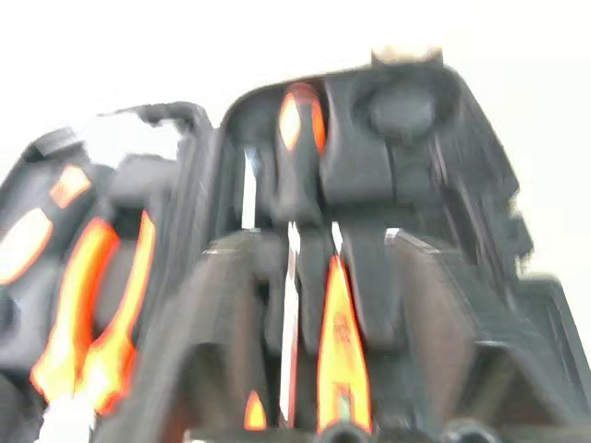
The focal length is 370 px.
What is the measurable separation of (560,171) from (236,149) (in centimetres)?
16.7

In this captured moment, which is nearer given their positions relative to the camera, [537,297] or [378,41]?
[537,297]

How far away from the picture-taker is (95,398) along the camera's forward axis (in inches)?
5.47

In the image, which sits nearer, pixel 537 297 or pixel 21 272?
pixel 537 297

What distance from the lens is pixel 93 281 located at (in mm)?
173

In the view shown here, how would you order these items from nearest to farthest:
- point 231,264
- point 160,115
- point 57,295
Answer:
point 231,264, point 57,295, point 160,115

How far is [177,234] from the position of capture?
0.553 ft

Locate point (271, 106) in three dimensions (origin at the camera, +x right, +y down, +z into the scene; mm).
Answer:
(-14, -71, 220)

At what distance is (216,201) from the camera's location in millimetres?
178

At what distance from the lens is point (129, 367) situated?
145 millimetres

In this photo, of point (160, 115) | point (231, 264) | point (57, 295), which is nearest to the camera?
point (231, 264)

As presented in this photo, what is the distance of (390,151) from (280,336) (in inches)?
4.01

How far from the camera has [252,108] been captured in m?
0.218

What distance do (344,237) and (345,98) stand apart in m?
0.085

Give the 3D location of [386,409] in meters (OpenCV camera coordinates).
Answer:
(0.034, 0.068, 0.132)

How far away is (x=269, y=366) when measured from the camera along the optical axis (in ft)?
0.458

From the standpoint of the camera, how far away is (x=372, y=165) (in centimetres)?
17.4

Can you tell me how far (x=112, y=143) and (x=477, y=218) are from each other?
0.207 metres

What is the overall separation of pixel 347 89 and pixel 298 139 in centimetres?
4.4

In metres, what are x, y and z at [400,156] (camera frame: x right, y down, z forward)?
(0.052, -0.033, 0.178)

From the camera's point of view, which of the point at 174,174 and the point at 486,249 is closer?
the point at 486,249

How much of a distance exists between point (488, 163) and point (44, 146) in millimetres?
258

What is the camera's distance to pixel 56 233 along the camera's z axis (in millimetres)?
187
